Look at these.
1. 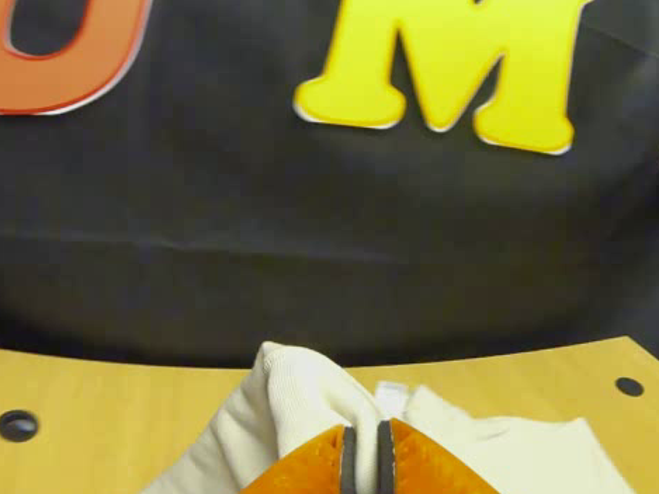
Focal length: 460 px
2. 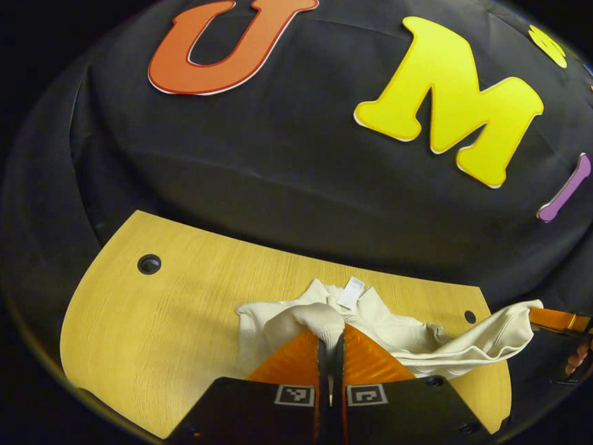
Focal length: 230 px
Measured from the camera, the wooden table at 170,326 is 0.34 m away.
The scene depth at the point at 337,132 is 0.31 m.
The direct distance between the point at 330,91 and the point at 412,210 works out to 0.30 m.
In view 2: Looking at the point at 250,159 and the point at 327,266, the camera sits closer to the point at 250,159.
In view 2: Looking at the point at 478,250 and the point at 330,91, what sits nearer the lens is the point at 330,91.
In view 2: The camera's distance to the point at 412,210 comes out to 0.40 m.
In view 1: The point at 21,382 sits 0.42 m from the camera.
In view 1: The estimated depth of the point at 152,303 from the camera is 0.53 m.
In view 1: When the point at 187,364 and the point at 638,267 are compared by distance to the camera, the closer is the point at 187,364.
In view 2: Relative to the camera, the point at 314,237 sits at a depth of 0.49 m.
